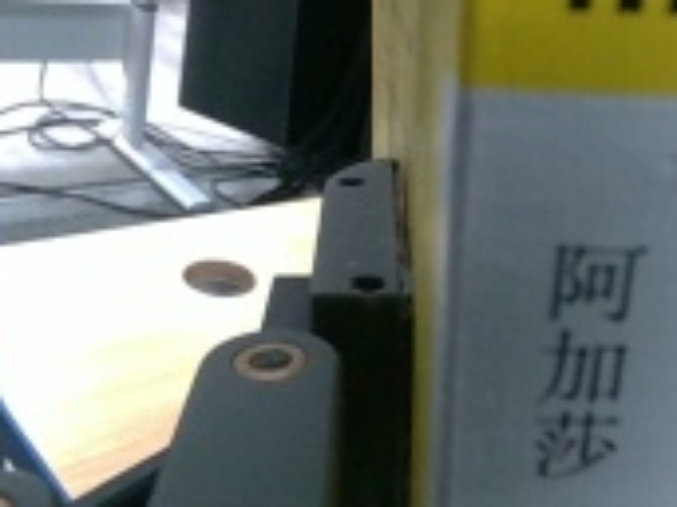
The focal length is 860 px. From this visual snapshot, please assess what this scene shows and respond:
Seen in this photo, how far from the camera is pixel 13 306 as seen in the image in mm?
519

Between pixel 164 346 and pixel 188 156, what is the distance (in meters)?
1.813

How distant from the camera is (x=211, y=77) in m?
2.303

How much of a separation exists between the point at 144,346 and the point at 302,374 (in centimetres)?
44.6

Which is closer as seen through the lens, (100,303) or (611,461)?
(611,461)

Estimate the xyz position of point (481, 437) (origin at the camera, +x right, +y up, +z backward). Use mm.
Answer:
(10, -12, -57)

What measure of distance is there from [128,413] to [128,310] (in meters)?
0.097

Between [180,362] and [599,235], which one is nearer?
[599,235]

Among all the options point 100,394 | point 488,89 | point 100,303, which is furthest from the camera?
point 100,303

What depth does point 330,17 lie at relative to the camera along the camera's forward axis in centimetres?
192.2

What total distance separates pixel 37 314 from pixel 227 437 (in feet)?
1.572

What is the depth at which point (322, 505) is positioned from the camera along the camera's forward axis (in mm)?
61

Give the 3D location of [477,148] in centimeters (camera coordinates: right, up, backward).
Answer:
(0.8, 0.6, -4.9)

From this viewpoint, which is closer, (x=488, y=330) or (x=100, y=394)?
(x=488, y=330)

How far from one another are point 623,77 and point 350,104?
1.973m

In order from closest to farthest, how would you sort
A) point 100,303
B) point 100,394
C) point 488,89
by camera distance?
1. point 488,89
2. point 100,394
3. point 100,303

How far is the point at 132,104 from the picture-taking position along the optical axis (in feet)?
7.446

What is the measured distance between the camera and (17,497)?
0.210 ft

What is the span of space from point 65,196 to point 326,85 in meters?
0.653

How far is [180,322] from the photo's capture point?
53.6 centimetres

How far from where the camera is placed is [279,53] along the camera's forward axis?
2.041m

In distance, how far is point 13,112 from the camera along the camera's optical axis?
93.50 inches

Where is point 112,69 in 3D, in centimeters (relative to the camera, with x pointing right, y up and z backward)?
(-64.8, 53.5, -255.2)
